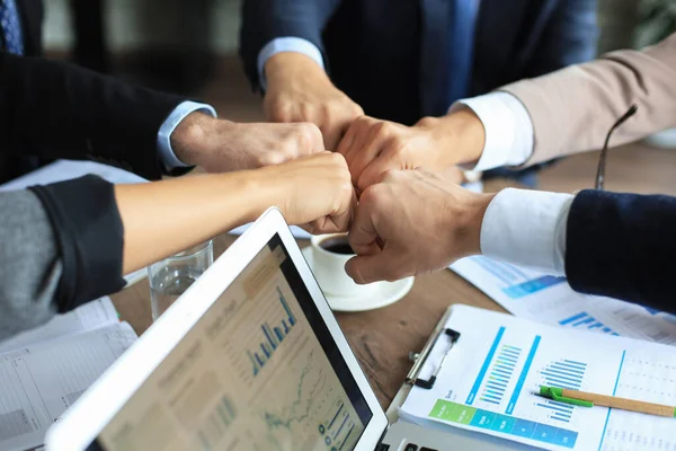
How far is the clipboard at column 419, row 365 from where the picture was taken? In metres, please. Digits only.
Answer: 1.117
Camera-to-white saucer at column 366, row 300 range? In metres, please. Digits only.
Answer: 1.216
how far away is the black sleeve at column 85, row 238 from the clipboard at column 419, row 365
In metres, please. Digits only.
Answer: 0.405
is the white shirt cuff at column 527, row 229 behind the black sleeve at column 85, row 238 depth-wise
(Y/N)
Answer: Y
